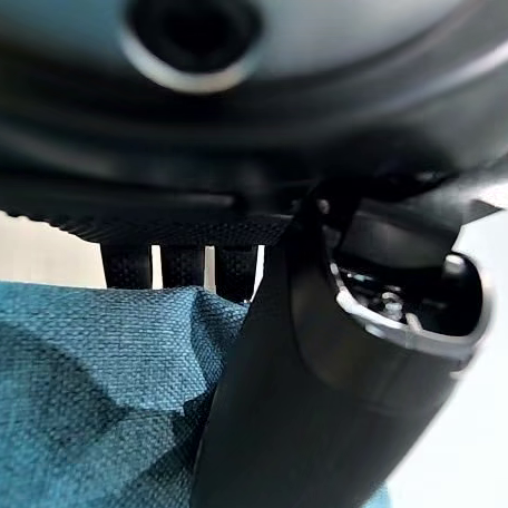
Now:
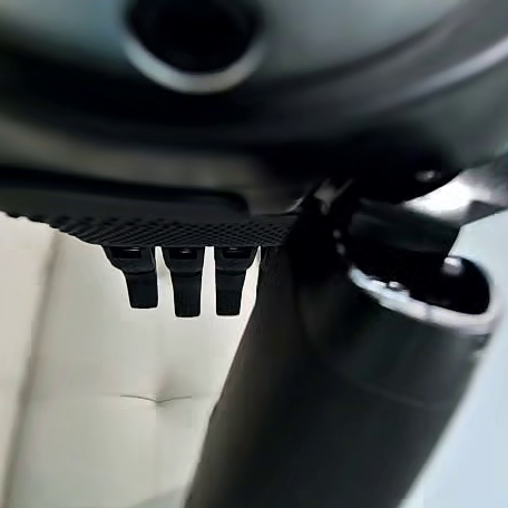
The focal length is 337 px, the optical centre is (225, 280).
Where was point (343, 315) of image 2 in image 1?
moved
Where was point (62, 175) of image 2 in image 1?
on the gripper
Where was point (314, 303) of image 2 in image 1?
moved
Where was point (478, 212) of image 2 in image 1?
on the gripper
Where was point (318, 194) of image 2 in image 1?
on the gripper
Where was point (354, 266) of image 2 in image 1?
moved
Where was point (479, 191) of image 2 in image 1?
on the gripper
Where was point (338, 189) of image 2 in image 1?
on the gripper
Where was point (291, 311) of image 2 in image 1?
on the gripper
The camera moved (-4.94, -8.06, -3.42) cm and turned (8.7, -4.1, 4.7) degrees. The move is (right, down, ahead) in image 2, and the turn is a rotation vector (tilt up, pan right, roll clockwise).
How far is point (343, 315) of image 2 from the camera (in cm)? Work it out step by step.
Match in image 1: it moved, so can't triangulate
Depth: about 6.8 cm
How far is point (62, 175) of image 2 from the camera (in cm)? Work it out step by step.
Match in image 1: it moves with the camera, so can't triangulate
Depth: about 6.2 cm
